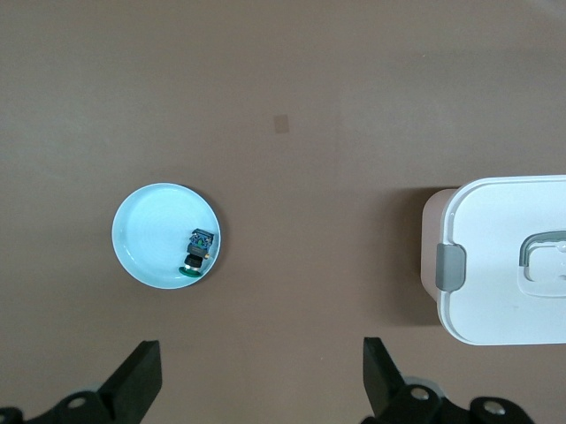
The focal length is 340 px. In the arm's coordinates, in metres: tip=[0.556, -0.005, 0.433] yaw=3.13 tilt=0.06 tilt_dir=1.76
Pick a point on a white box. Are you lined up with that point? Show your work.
White box: at (504, 266)
Where the gripper would land: (277, 215)
Gap right in the picture ≈ 0.305 m
Gap up in the picture ≈ -0.052 m
Picture right, in the arm's axes = (cos(yaw), sin(yaw)) = (cos(3.13), sin(3.13)) = (-1.000, 0.012)
Picture up, in the arm's axes = (-sin(yaw), cos(yaw)) = (-0.012, -1.000)
Move = gap right · picture right + gap up · picture up = 0.305 · (-1.000, 0.012) + (-0.052) · (-0.012, -1.000) = (-0.304, 0.056) m
Target = tip + move = (0.556, -0.005) + (-0.304, 0.056) = (0.252, 0.051) m
Length of the move = √((-0.304)² + 0.056²) = 0.309 m
Lined up (within 0.02 m)? 0.309 ≥ 0.02, so no
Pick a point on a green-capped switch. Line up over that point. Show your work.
Green-capped switch: at (199, 250)
Where the gripper would land: (277, 215)
Gap right in the picture ≈ -0.131 m
Gap up in the picture ≈ -0.054 m
Picture right, in the arm's axes = (cos(yaw), sin(yaw)) = (cos(3.13), sin(3.13)) = (-1.000, 0.012)
Picture up, in the arm's axes = (-sin(yaw), cos(yaw)) = (-0.012, -1.000)
Move = gap right · picture right + gap up · picture up = -0.131 · (-1.000, 0.012) + (-0.054) · (-0.012, -1.000) = (0.132, 0.052) m
Target = tip + move = (0.556, -0.005) + (0.132, 0.052) = (0.688, 0.047) m
Length of the move = √(0.132² + 0.052²) = 0.142 m
Lined up before moving (within 0.02 m)? 0.142 ≥ 0.02, so no
